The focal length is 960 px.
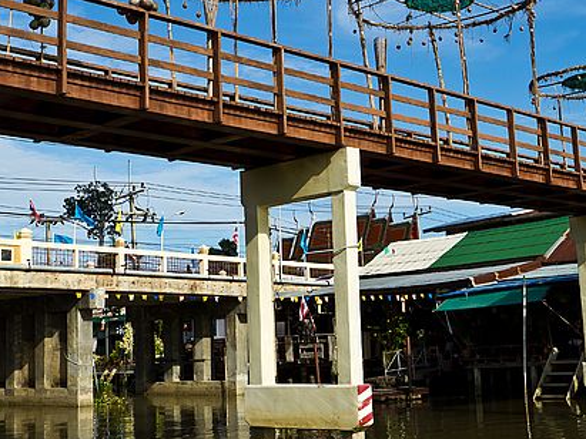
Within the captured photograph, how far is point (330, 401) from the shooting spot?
1777cm

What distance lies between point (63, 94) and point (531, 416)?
19.5 m

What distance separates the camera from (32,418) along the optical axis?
111 ft

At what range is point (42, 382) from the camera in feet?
130

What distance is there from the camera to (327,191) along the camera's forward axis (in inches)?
736

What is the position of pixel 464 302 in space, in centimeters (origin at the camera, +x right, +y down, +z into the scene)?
(628, 306, 3555)

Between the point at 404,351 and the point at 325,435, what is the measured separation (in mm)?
15476

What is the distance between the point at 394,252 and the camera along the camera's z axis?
165ft

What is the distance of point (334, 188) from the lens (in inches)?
728

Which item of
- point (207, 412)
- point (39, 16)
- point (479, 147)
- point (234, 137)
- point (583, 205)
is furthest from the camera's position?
point (207, 412)

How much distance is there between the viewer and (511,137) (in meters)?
22.3

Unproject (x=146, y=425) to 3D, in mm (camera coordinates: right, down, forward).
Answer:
(-4615, 6475, 30379)

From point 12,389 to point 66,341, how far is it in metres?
3.87

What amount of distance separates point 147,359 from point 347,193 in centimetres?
3153

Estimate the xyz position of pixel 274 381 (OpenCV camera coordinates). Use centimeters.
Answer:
(-36, 316, 1889)

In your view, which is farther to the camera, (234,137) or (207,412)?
(207,412)

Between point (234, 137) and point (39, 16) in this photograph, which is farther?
point (234, 137)

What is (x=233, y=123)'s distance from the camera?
54.8 feet

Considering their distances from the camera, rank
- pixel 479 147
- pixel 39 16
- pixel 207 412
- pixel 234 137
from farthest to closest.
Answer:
1. pixel 207 412
2. pixel 479 147
3. pixel 234 137
4. pixel 39 16

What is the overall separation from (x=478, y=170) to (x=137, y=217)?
166 ft

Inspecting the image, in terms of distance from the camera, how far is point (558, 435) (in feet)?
77.9

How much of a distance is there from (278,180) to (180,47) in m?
4.52

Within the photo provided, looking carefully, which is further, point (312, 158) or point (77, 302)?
point (77, 302)
